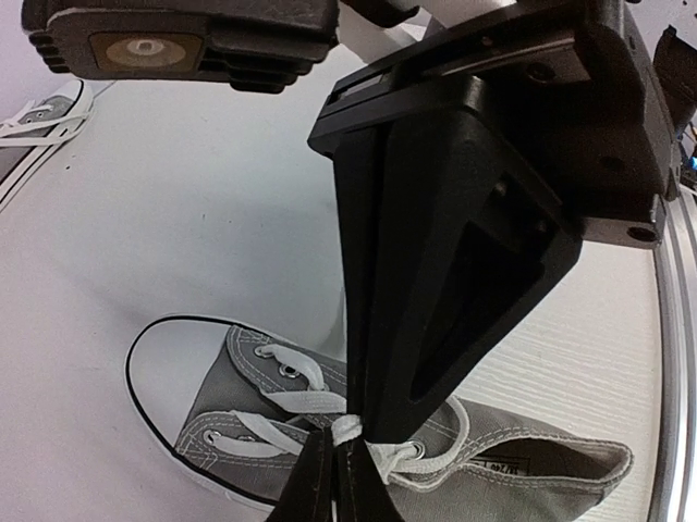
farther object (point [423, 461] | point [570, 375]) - point [570, 375]
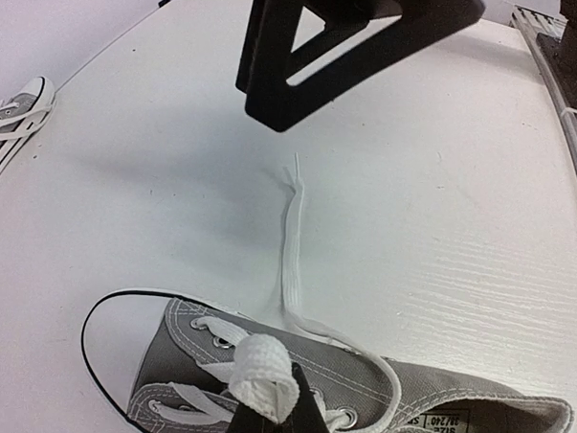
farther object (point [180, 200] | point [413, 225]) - point [180, 200]
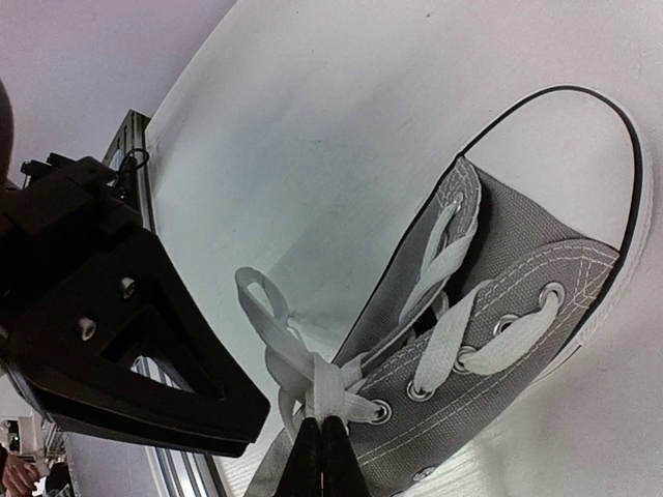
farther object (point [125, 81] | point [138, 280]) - point [125, 81]
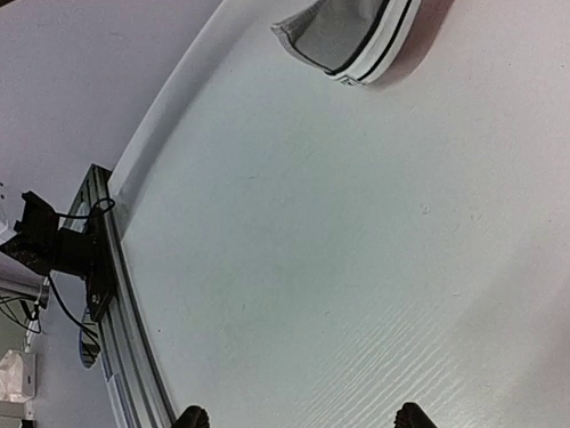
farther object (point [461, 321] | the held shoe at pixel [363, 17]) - the held shoe at pixel [363, 17]
